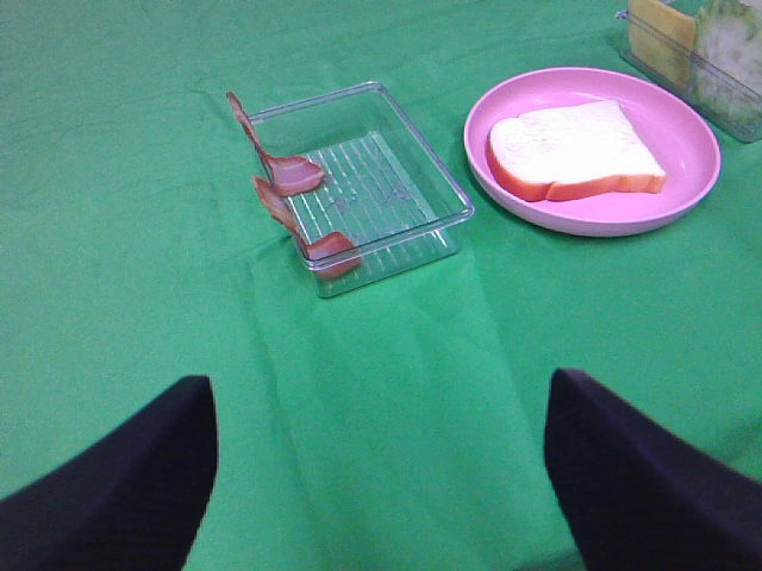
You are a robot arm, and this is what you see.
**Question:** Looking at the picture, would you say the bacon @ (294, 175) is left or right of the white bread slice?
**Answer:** left

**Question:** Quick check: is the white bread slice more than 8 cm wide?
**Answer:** yes

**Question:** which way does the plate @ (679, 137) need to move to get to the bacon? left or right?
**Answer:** left

